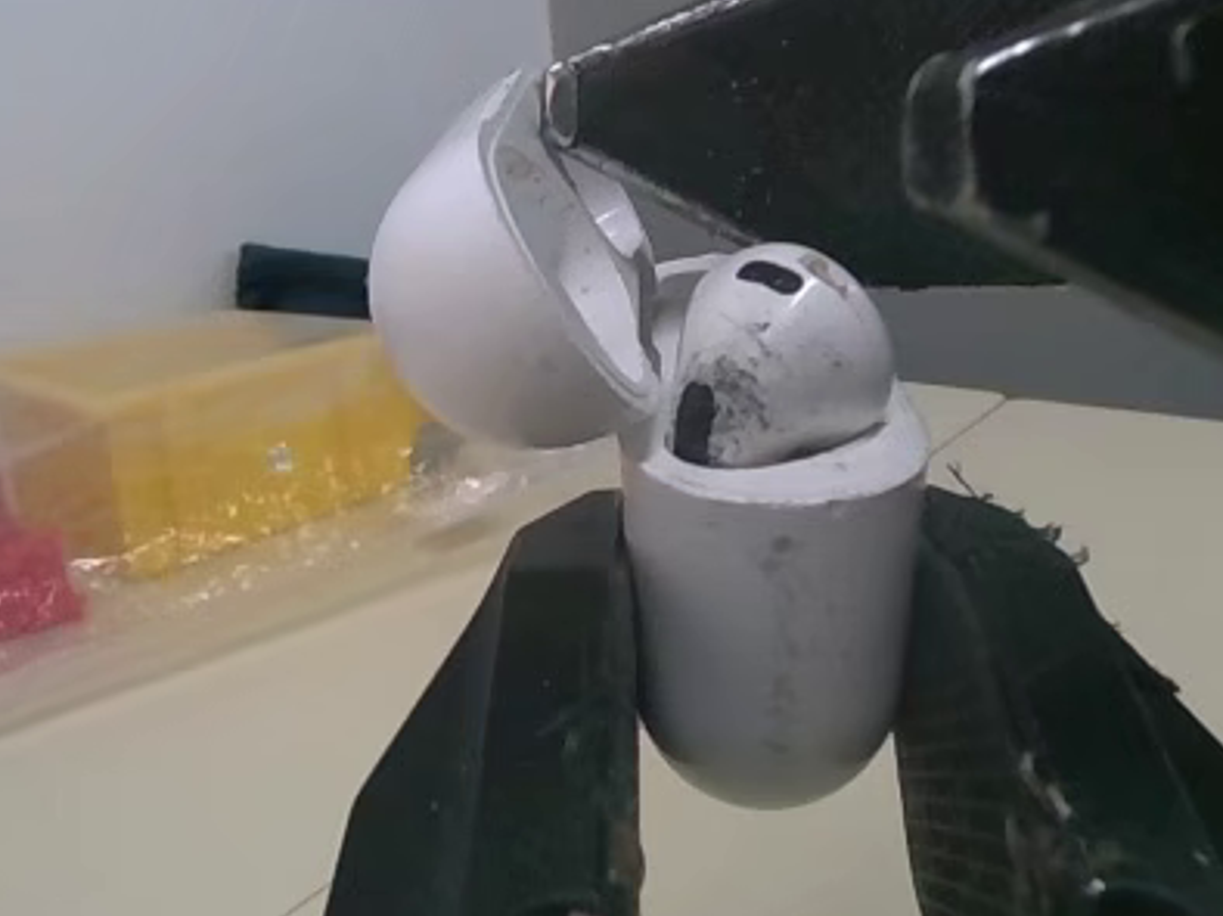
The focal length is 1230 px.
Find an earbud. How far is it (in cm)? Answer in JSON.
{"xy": [786, 352], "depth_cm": 7.1}
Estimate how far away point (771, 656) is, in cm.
7.5
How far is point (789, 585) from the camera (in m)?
0.073
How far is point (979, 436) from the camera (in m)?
0.637
